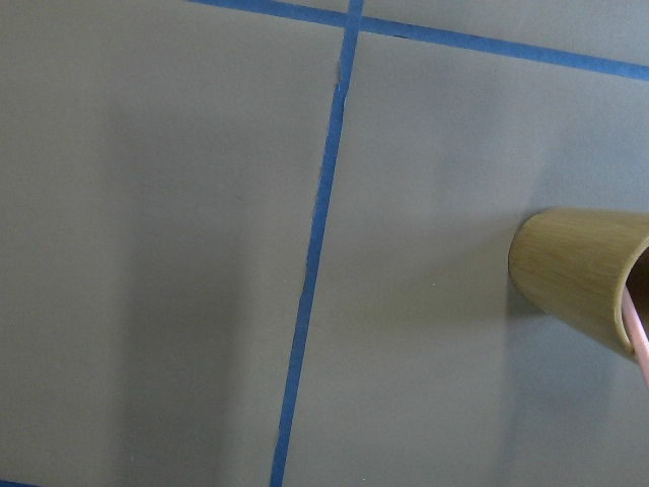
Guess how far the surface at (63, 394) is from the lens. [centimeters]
36.4 cm.
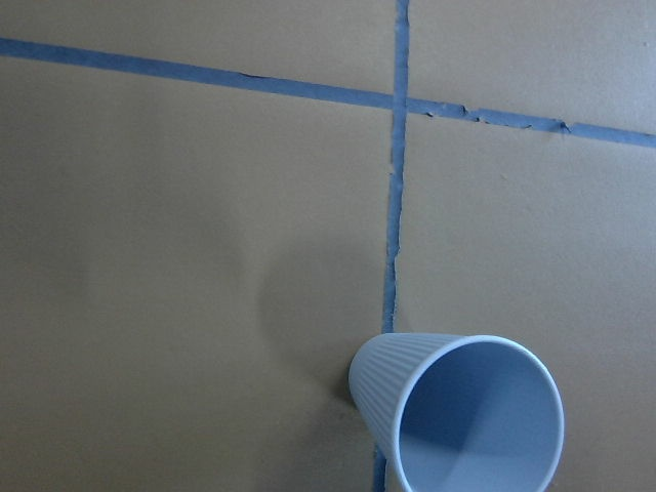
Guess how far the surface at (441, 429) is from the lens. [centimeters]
27.7 cm.
